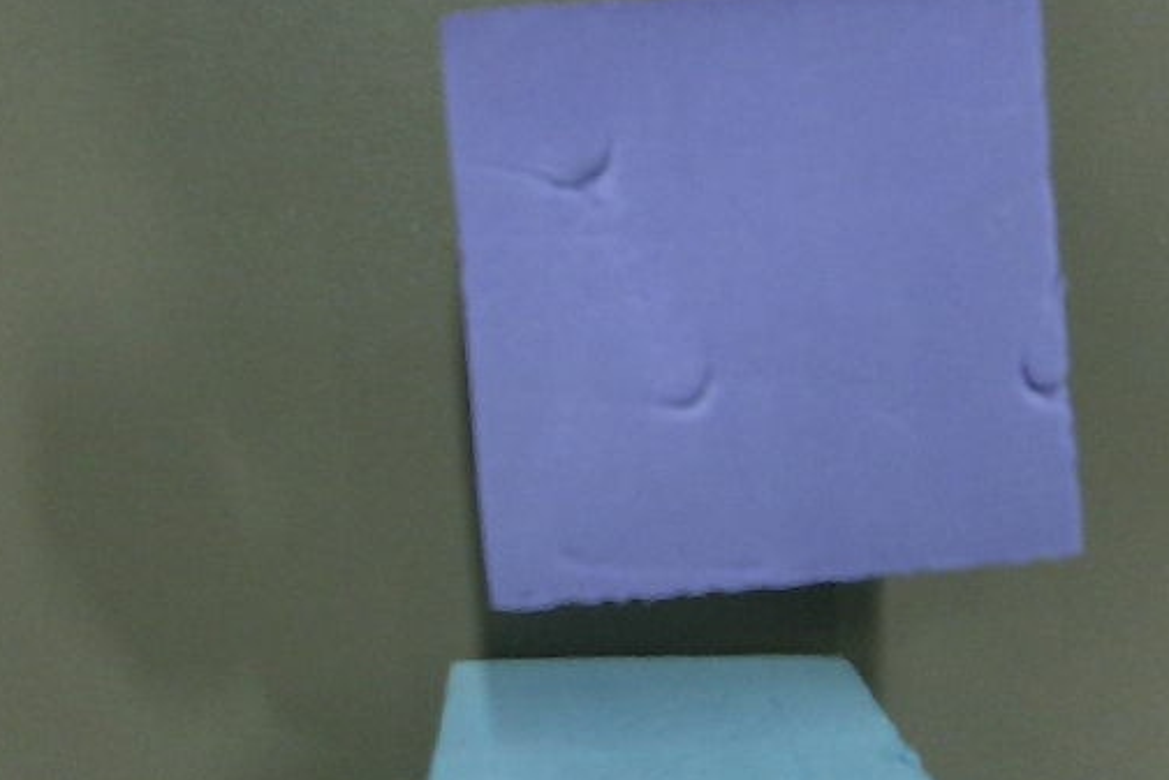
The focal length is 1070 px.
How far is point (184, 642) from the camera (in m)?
0.167
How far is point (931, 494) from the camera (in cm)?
10.8
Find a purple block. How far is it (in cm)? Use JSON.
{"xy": [765, 292], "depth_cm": 10.7}
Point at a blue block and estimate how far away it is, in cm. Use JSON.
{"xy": [600, 748], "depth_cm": 13.2}
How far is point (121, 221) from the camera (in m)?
0.164
